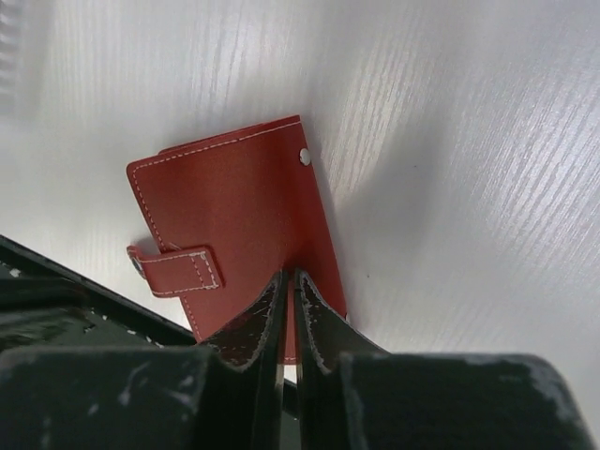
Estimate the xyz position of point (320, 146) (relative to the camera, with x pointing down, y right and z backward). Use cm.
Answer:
(-3.2, 0.8, -14.5)

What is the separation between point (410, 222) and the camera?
142 mm

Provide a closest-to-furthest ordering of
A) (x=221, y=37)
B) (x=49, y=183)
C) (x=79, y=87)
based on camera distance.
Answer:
(x=221, y=37) → (x=79, y=87) → (x=49, y=183)

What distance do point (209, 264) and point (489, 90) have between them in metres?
0.124

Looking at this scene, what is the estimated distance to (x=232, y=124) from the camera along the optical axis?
156 mm

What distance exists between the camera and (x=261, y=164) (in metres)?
0.138

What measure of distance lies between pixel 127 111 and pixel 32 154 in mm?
83

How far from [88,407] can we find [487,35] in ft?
0.439

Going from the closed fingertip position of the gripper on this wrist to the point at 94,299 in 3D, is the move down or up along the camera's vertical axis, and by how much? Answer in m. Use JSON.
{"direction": "down", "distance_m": 0.027}

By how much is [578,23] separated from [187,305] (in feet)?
0.579

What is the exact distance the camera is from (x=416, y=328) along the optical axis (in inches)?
6.18

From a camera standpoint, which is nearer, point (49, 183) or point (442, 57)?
point (442, 57)

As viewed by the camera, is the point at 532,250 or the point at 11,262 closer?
the point at 532,250

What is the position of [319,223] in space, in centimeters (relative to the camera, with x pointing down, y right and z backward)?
(-0.2, 0.8, -14.8)

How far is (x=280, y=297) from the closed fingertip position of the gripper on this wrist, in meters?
0.038

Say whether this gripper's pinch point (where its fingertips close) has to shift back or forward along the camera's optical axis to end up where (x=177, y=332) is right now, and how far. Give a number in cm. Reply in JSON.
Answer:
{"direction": "forward", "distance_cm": 7.0}

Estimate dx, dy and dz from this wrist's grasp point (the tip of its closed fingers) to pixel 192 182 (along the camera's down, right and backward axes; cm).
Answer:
(-3.8, -3.9, 0.2)

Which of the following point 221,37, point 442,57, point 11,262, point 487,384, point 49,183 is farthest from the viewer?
point 11,262

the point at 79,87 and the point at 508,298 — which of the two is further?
the point at 79,87

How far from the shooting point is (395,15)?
4.70 inches

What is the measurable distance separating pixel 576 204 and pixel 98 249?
0.235 metres

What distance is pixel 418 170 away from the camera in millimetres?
134

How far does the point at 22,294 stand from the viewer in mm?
101

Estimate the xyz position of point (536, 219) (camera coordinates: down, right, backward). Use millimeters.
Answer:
(-3, 81, -125)

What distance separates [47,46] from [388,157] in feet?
0.574

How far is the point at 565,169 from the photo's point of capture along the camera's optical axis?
0.116 m

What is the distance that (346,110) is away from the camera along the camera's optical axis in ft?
0.446
